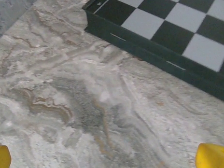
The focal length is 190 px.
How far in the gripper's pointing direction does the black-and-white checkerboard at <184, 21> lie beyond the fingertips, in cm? ~17 centimeters
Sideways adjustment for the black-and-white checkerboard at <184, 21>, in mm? 101 millimeters to the right
